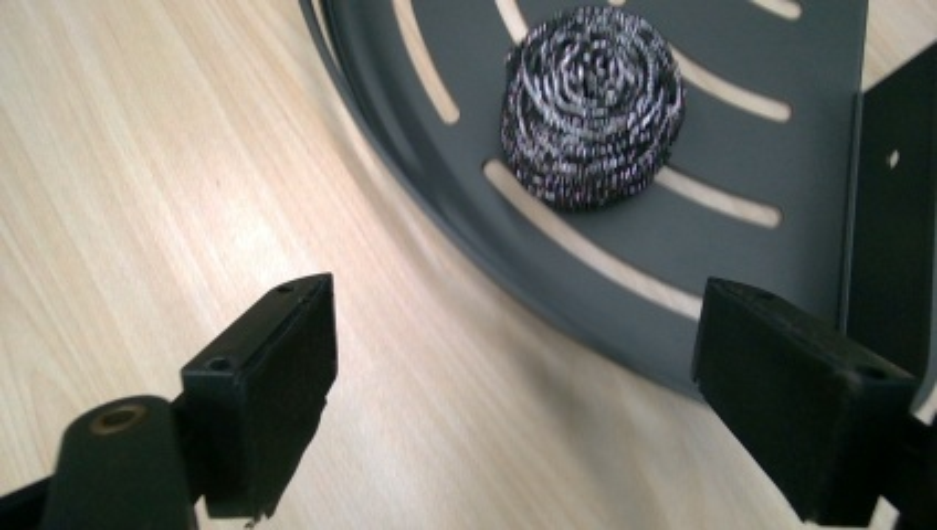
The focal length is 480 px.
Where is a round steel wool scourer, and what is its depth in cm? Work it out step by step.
Pixel: (593, 107)
Endpoints: (502, 108), (683, 108)
Apparent size = 683 - 502 = 181 px
Actual size: about 5.8 cm
Distance from the camera = focal length * actual size / apparent size = 480 * 5.8 / 181 = 15.4 cm
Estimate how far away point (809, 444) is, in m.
0.07
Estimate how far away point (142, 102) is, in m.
0.20
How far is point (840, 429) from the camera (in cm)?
6.4
